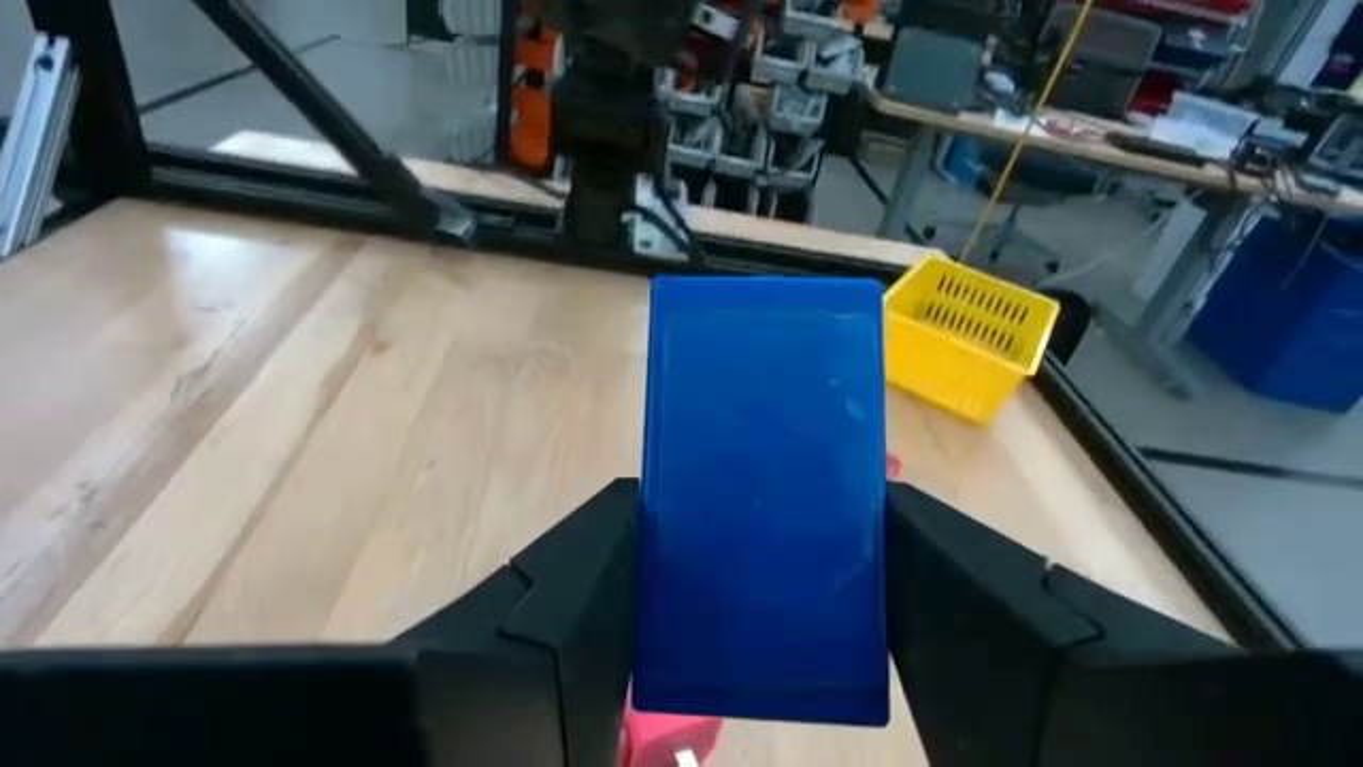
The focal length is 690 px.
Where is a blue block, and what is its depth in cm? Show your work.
Position in the image: (759, 642)
Opposite edges: (760, 278), (760, 716)
Size in pixels = 716 - 278 = 438 px
Actual size ≈ 6.0 cm
Distance = focal length · actual size / size in pixels = 690 · 6.0 / 438 = 9.5 cm
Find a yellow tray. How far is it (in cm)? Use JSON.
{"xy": [967, 322], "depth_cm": 57.9}
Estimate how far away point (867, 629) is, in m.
0.091
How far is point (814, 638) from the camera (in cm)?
9.1
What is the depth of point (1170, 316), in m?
2.708
